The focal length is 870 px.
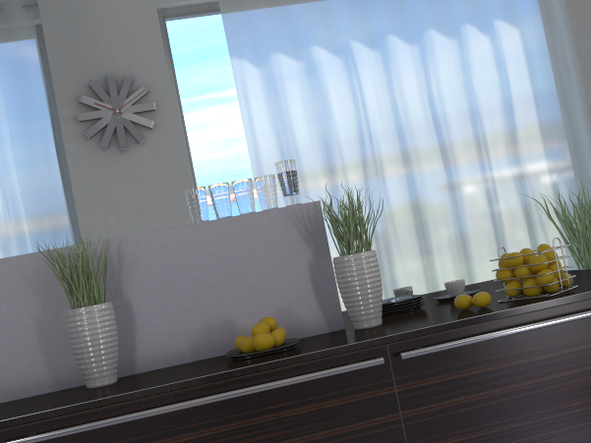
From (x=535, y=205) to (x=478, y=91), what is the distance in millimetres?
928

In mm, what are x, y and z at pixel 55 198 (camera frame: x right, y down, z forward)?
(-1555, -147, 5664)

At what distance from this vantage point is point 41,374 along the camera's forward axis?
2767mm

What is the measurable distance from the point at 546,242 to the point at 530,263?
3.72 metres

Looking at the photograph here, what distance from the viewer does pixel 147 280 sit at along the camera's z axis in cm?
285

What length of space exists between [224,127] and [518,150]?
84.4 inches

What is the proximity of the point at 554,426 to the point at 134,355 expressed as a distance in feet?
4.34

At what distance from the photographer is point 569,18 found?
653 centimetres

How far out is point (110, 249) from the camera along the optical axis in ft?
9.31

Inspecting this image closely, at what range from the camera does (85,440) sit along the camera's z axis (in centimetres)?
232

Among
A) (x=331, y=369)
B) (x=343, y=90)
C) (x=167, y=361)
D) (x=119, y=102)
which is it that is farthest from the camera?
(x=343, y=90)

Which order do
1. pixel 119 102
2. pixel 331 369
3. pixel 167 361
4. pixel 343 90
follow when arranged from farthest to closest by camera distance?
pixel 343 90 → pixel 119 102 → pixel 167 361 → pixel 331 369

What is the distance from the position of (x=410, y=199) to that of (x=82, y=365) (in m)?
3.80

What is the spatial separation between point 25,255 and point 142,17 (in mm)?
3360

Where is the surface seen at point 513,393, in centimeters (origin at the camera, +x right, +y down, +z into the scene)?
(64, 51, 256)

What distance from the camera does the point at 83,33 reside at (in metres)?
5.72

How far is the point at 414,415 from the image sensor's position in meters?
2.50

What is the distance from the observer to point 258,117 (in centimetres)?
598

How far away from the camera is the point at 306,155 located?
6.03 meters

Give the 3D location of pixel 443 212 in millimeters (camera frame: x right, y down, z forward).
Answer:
(1044, -63, 6162)

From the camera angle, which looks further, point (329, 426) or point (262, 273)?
point (262, 273)

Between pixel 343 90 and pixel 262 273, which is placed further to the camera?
pixel 343 90

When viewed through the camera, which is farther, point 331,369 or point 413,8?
point 413,8
